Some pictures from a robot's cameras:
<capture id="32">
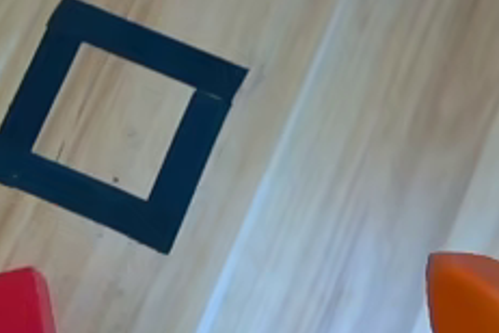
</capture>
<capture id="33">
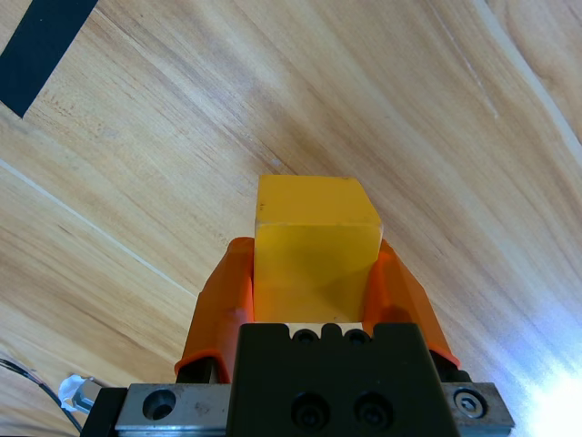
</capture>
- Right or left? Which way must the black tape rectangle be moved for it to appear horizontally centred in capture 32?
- Right
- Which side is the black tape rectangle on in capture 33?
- Left
